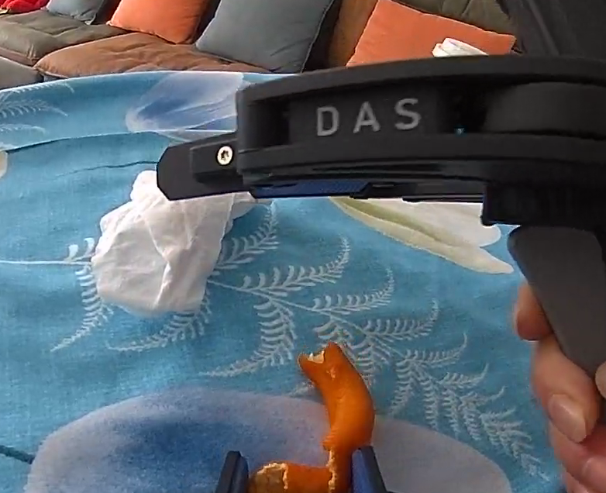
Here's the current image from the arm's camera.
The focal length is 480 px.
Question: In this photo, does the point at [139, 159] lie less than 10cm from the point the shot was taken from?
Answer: no

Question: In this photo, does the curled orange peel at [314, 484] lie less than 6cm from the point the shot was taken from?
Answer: no

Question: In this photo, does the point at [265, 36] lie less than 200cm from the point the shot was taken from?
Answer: yes

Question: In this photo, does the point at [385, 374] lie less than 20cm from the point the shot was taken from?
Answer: yes

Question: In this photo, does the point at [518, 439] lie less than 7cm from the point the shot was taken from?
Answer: no

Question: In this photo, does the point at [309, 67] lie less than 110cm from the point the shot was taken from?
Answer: no

